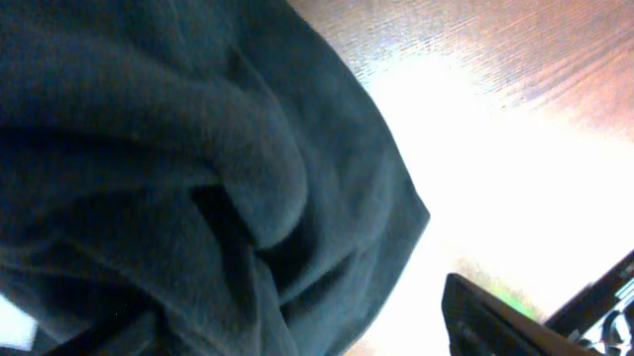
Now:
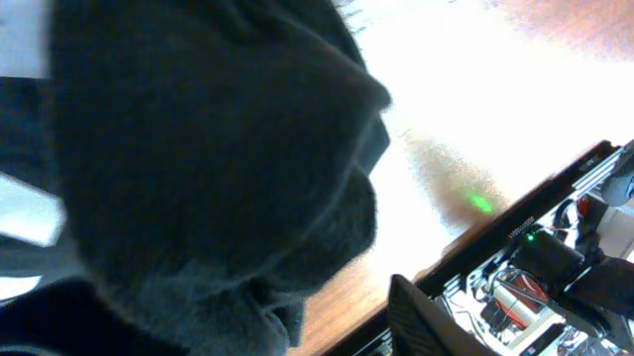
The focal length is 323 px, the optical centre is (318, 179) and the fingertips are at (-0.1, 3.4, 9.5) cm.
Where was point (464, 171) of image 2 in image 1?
[498, 285]
